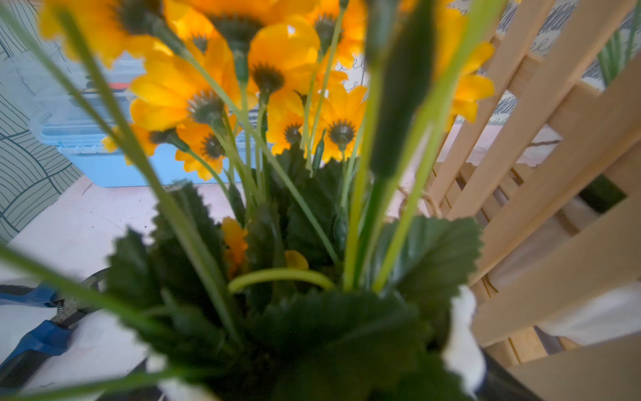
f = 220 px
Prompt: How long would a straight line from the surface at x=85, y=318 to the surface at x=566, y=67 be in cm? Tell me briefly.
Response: ~34.0 cm

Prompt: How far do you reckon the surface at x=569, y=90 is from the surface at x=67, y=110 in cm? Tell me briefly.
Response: About 38.8 cm apart.

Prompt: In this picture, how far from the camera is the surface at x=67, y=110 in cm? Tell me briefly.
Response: Somewhere near 22.4 cm.

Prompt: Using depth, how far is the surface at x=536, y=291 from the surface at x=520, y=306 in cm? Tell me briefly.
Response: Somewhere around 1.6 cm.

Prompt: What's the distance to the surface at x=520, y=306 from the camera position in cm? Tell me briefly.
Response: 12.7 cm, roughly.

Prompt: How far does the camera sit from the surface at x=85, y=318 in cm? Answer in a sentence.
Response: I'd say 17.8 cm.

